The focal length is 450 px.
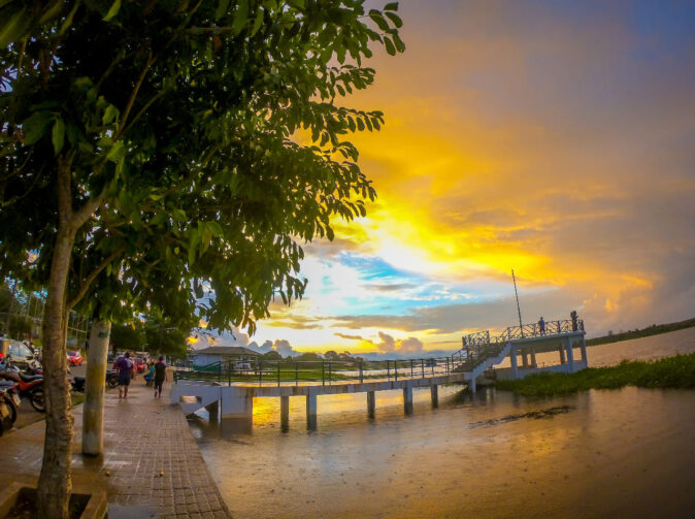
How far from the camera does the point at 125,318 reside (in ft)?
22.6

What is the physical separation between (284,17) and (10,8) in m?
2.08

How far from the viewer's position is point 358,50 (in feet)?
9.76

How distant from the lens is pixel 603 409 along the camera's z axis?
19484mm

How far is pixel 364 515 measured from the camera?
8.27 metres

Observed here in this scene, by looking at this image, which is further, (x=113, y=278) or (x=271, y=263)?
(x=113, y=278)

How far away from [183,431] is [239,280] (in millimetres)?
9533

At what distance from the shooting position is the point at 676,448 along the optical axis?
38.2 feet

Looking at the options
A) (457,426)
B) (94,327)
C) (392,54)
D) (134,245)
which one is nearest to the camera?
(392,54)

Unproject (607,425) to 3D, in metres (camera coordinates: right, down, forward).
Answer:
(9.07, 5.78, 15.84)

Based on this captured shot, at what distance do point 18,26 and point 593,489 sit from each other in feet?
36.8

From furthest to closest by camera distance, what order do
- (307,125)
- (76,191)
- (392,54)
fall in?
(76,191) → (307,125) → (392,54)

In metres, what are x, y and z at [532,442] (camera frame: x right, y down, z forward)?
(5.79, 5.71, 14.21)

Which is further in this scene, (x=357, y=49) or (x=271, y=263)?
(x=271, y=263)

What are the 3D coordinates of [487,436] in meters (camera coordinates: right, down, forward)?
(4.84, 6.15, 15.76)

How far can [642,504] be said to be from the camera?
8.16 metres

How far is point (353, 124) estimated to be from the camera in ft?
14.6

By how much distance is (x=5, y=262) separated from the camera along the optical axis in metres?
5.15

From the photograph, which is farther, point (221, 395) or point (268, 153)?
point (221, 395)

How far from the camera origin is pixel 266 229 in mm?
4895

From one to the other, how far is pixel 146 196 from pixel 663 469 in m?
11.8

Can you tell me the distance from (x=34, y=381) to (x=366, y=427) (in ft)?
40.8

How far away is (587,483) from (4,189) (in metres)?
11.3
